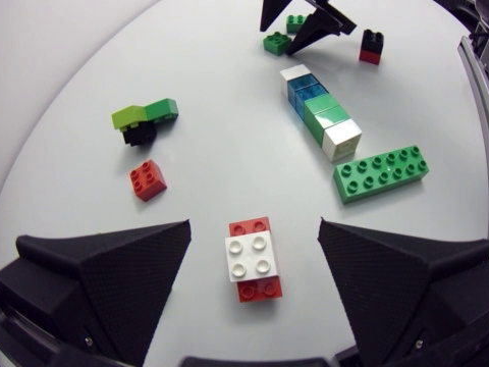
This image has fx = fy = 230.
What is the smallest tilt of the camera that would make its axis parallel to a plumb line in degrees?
27
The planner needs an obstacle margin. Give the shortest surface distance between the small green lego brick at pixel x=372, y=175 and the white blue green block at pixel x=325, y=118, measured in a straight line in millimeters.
12
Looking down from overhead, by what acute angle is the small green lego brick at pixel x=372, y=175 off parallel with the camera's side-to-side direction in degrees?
9
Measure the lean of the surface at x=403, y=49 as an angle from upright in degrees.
90
